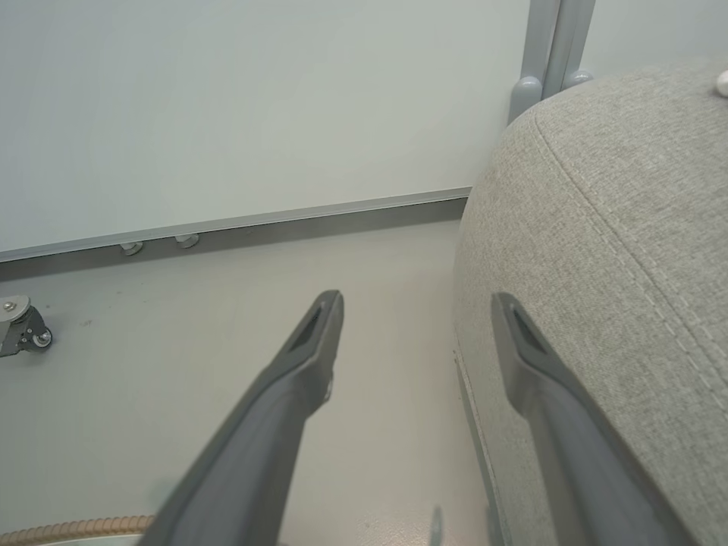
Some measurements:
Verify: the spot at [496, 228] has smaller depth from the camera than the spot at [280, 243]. yes
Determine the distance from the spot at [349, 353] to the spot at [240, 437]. My estimate is 0.427 m.
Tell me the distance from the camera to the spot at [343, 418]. Somewhere near 0.431 m.
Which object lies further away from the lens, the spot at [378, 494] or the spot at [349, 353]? I'd go with the spot at [349, 353].
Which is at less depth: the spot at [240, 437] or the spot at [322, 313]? Closer: the spot at [240, 437]
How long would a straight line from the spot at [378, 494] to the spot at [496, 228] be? They're about 0.304 m apart.
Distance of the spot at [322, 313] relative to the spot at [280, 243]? Around 0.568 m, point to point.
